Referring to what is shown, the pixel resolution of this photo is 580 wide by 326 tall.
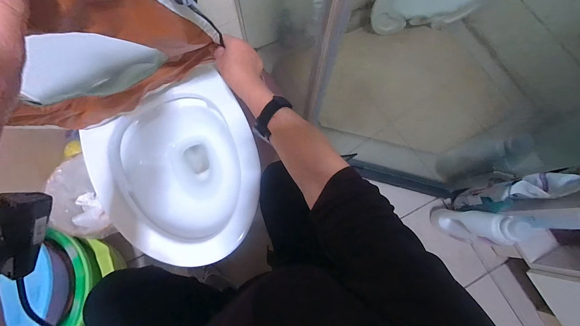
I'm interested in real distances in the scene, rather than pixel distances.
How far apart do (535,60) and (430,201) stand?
624 mm

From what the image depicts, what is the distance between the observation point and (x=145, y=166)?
643mm

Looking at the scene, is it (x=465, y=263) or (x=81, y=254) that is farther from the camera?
(x=465, y=263)

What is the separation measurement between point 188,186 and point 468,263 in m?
0.964

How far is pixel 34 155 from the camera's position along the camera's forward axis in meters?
0.709

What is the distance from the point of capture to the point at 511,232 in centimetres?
63.4

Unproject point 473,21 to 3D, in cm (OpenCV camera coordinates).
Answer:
(76.9, -59.3, 104.5)

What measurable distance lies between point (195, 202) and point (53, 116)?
13.87 inches

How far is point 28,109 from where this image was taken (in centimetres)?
35.4

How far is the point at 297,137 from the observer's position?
1.159 ft

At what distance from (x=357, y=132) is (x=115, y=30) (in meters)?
0.802

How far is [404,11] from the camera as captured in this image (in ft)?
3.660

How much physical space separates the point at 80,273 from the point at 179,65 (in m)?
0.569

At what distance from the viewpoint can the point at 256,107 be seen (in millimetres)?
392

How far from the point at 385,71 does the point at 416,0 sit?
14.25 inches

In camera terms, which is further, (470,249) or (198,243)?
(470,249)

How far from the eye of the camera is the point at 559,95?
0.805m

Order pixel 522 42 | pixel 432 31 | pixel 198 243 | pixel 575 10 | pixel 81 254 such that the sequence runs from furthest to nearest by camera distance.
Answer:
pixel 432 31 → pixel 522 42 → pixel 575 10 → pixel 81 254 → pixel 198 243

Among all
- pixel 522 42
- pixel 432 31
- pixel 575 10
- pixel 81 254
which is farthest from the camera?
pixel 432 31

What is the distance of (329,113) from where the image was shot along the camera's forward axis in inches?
36.53

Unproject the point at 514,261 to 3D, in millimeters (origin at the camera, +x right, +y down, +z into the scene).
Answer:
(746, 327, 827)

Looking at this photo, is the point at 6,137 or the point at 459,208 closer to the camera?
the point at 6,137

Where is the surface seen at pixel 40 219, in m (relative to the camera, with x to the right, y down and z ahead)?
(-0.219, 0.049, 0.219)
